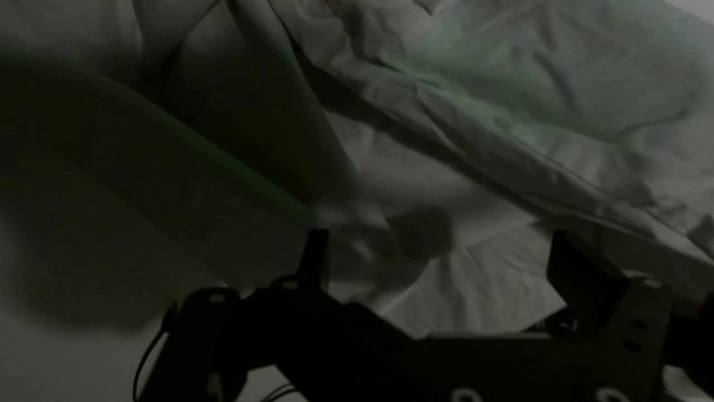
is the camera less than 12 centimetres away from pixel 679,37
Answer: no
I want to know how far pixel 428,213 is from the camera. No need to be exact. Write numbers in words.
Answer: twenty-two centimetres
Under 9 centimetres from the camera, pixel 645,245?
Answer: no
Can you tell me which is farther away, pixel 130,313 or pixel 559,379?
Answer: pixel 130,313
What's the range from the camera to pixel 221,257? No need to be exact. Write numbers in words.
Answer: twenty-nine centimetres
